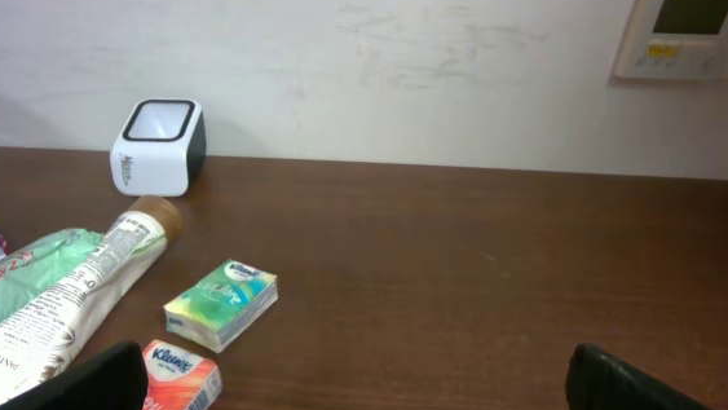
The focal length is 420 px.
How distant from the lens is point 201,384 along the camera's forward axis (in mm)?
254

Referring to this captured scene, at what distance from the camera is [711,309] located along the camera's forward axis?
0.378 m

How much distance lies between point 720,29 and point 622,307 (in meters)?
0.418

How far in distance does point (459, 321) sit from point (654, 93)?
18.55 inches

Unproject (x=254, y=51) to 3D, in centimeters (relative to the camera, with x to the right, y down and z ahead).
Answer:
(-14.7, -20.6, 56.0)

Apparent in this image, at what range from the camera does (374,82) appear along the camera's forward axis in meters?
0.580

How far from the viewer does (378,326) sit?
336 mm

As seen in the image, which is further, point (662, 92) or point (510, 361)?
point (662, 92)

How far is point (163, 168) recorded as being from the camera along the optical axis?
0.489 metres

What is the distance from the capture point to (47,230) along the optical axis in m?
0.432

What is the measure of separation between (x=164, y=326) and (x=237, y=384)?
8.7cm

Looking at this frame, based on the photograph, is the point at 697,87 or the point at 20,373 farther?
the point at 697,87

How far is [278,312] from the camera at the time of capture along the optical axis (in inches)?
13.57

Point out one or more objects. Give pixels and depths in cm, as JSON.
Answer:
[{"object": "white tube", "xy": [60, 309], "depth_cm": 27.9}, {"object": "wall panel", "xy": [692, 31], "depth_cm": 54.3}, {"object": "orange pack", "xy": [176, 382], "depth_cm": 25.3}]

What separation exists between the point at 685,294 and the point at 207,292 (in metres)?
0.428

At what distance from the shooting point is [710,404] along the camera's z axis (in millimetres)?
289

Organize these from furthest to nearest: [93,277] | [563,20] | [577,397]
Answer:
[563,20] > [93,277] > [577,397]

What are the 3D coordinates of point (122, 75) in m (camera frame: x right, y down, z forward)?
(-0.337, -0.180, 0.575)
